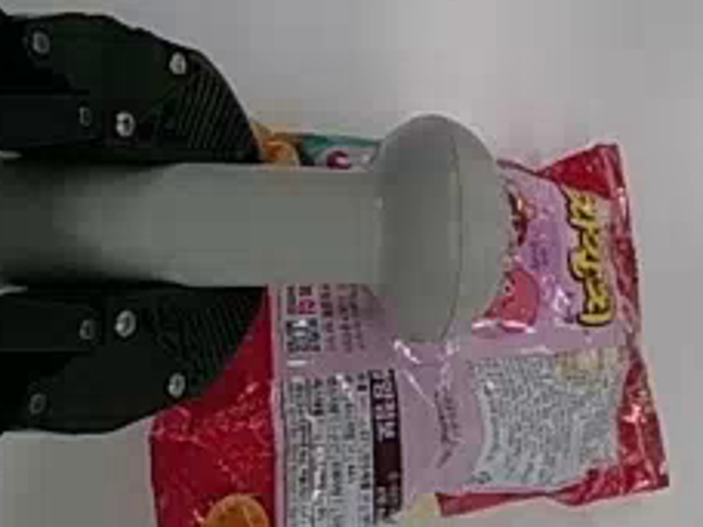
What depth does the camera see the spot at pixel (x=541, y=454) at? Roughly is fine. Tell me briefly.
Approximately 27 centimetres.
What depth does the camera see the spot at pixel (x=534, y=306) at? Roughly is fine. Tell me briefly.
Approximately 28 centimetres.
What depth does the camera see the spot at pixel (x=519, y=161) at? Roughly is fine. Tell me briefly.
Approximately 37 centimetres.
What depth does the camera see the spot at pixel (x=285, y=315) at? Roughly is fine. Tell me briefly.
Approximately 23 centimetres.
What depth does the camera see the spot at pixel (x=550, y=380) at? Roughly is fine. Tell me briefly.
Approximately 28 centimetres.
